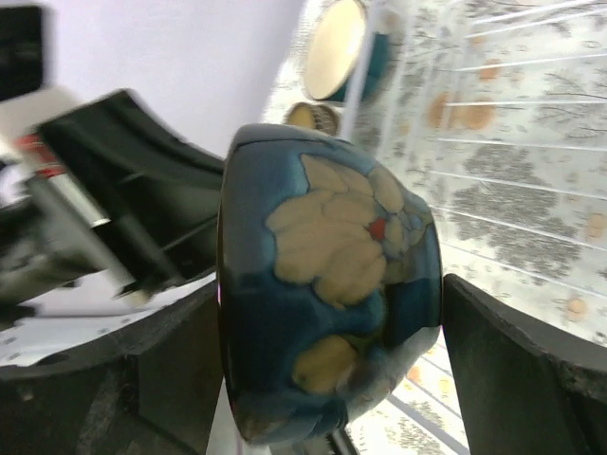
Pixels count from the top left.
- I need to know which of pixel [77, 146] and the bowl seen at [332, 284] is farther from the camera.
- pixel [77, 146]
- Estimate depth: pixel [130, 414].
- 7.7 cm
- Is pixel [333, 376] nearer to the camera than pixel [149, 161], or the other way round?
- pixel [333, 376]
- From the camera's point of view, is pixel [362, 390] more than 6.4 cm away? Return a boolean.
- true
